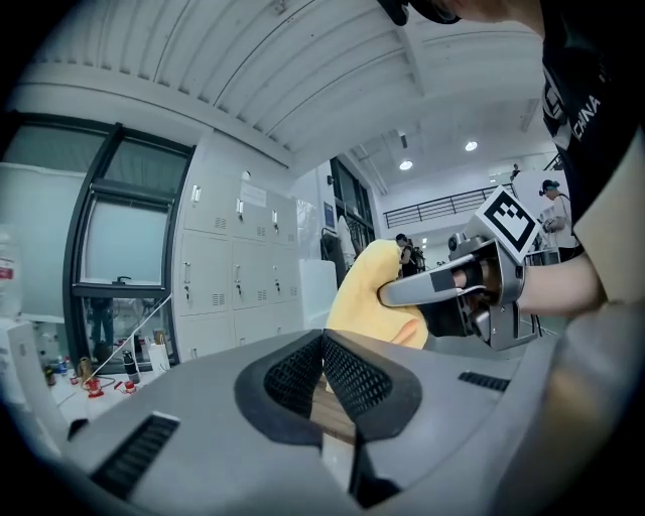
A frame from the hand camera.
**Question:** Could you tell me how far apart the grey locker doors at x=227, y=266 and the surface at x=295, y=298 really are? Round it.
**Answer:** 63 cm.

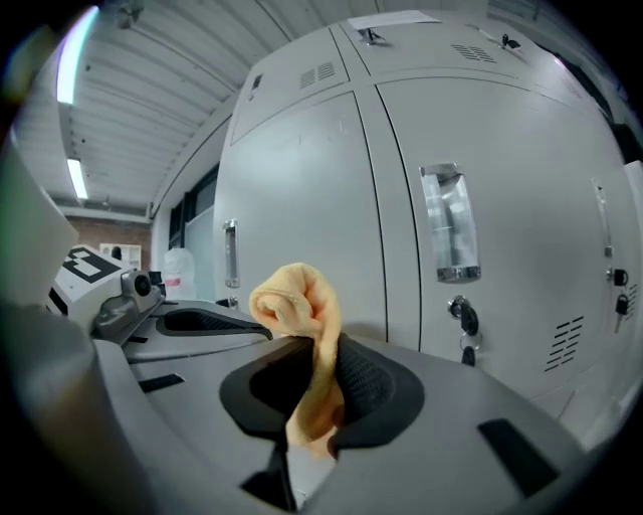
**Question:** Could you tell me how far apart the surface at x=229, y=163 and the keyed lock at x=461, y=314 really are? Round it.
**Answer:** 41 cm.

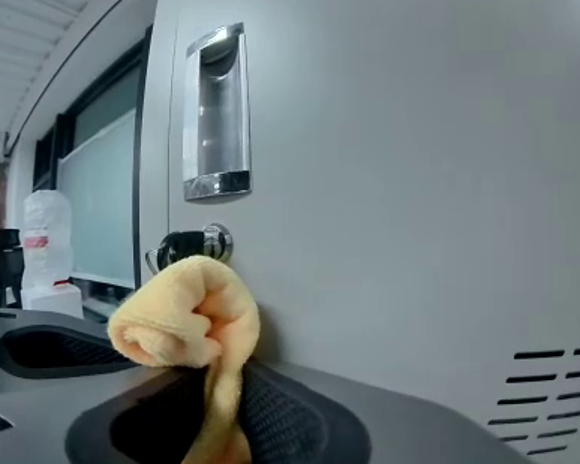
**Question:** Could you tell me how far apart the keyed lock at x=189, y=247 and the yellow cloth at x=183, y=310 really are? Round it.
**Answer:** 3 cm.

